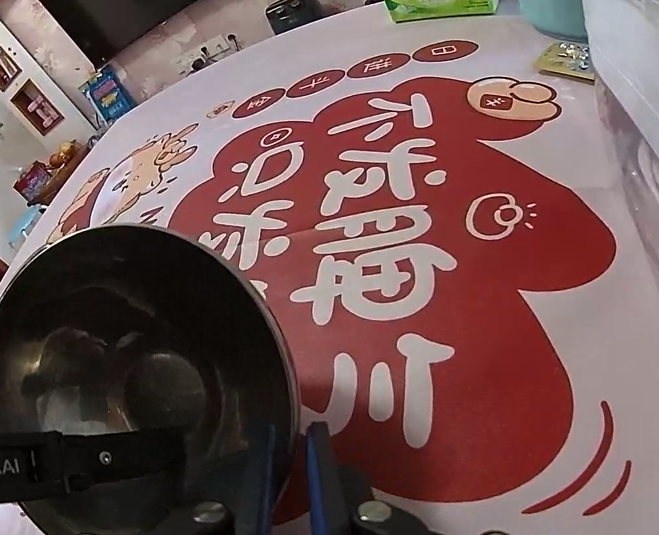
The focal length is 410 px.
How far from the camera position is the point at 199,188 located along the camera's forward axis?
328 mm

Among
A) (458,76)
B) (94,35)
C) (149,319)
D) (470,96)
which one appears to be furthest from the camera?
(94,35)

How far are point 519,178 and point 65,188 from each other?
70.3cm

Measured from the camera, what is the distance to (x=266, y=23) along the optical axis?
166.3 centimetres

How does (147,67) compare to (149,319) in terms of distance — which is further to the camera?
(147,67)

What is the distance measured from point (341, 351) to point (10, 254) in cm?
376.5

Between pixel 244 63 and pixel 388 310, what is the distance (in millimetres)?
535

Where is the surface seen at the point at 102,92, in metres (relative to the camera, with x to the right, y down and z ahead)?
(-1.272, -1.082, 1.929)

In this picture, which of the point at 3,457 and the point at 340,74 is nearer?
the point at 3,457

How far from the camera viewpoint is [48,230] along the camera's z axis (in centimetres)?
49.3

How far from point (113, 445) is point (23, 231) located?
239.7cm

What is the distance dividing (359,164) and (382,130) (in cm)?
4.0

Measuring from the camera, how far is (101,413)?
0.446 ft

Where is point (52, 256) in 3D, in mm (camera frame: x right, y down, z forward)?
(-100, -8, 123)

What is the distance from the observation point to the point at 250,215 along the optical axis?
10.48 inches

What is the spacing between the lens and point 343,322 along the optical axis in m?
0.180

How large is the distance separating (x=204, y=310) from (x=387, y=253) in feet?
0.316

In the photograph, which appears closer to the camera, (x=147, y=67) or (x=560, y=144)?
(x=560, y=144)

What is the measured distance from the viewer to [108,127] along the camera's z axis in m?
2.043

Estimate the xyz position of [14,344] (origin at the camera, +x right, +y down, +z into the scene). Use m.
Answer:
(-0.123, 0.026, 0.120)

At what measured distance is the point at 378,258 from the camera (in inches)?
7.76

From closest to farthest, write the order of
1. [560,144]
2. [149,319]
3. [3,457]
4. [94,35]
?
1. [3,457]
2. [149,319]
3. [560,144]
4. [94,35]

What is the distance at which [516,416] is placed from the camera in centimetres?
12.5
